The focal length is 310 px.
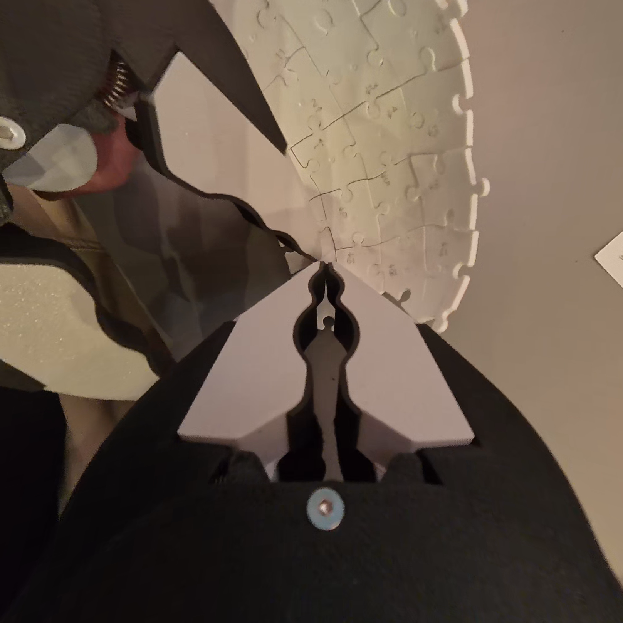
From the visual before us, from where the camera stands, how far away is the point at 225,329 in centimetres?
9.4

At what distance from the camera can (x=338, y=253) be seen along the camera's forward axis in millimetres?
153

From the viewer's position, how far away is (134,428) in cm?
6.8

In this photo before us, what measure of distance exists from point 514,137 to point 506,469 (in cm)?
15.5

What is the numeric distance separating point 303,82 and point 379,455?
0.134m

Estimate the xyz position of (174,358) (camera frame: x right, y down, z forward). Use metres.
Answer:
(-0.072, 0.024, 0.168)

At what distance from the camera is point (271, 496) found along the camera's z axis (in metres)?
0.053

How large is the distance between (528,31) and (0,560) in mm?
354

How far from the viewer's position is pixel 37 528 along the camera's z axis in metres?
0.176

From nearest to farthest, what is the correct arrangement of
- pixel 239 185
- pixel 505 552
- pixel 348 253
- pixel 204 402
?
pixel 505 552, pixel 204 402, pixel 239 185, pixel 348 253

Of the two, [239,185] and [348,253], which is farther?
[348,253]

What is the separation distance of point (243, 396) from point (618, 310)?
17.2cm

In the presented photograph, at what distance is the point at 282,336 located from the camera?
0.297ft

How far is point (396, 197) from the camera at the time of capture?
12.2 cm

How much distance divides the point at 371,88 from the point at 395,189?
0.037 metres

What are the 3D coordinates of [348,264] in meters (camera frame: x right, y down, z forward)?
(0.019, -0.024, 0.151)

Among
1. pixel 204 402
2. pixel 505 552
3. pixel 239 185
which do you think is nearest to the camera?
pixel 505 552

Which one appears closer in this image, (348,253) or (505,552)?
(505,552)

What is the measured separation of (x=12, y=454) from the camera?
6.40 inches

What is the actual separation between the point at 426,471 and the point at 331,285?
0.077 m

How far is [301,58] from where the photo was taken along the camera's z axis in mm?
111

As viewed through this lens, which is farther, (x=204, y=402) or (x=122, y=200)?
(x=122, y=200)

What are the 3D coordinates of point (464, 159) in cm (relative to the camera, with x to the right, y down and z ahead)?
(4.9, -4.9, 9.5)
